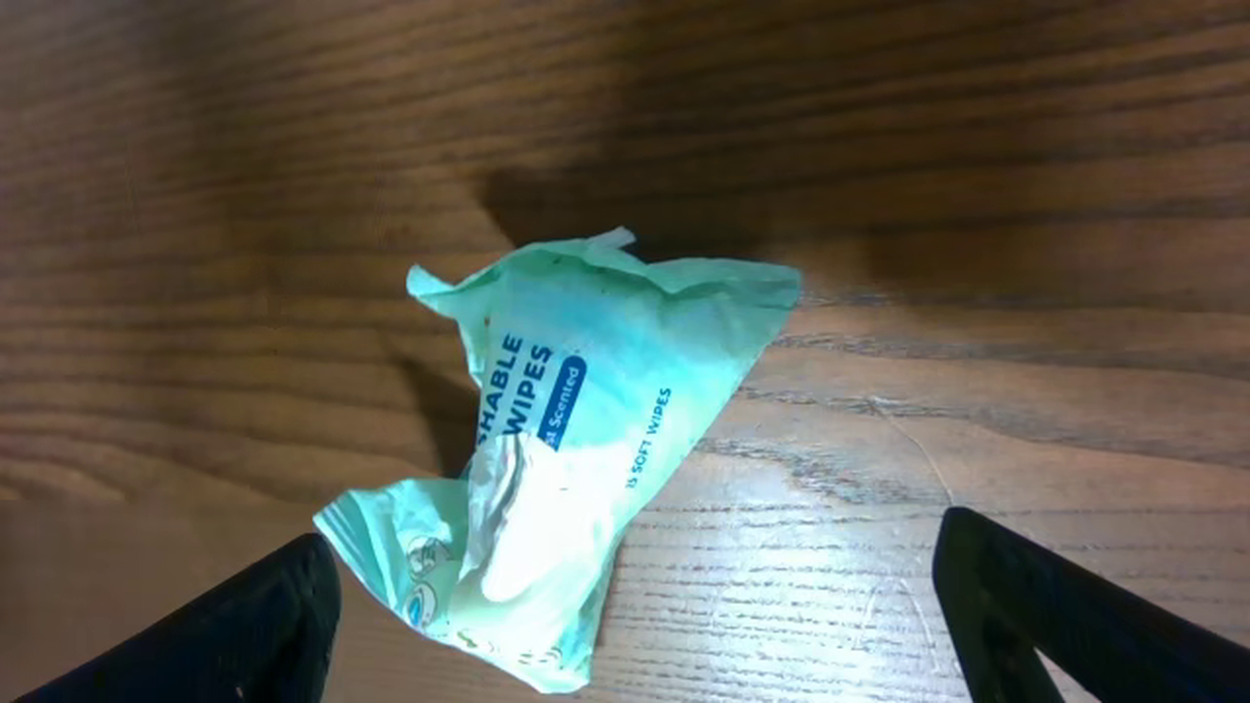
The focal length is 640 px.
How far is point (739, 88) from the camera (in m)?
0.140
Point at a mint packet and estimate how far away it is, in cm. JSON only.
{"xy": [614, 340], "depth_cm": 12.0}
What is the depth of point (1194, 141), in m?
0.116
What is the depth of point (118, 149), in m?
0.205
